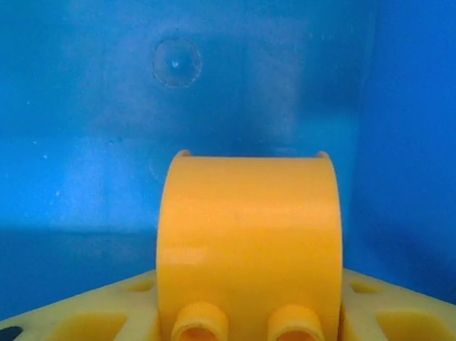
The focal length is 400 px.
> How far are the pincers' tips from the bright blue rectangular plastic bin located at <102, 36>, in cm?
8.6
